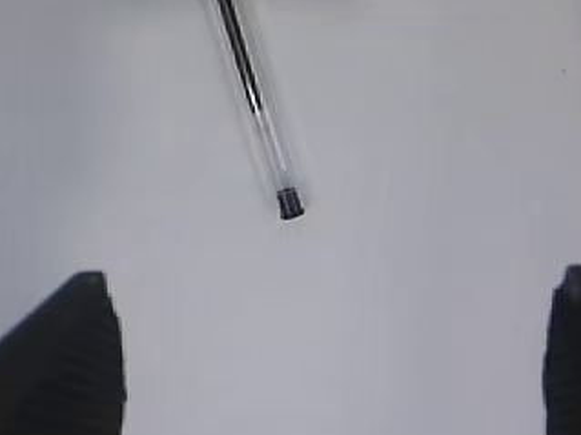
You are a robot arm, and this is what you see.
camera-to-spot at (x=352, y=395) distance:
31.1cm.
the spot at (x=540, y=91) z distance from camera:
30.1cm.
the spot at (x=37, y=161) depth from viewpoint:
28.8cm.
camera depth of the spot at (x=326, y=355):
30.8cm.
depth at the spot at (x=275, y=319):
30.4cm.
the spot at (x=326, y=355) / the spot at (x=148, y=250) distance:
6.9cm.
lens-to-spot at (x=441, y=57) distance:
29.6cm.
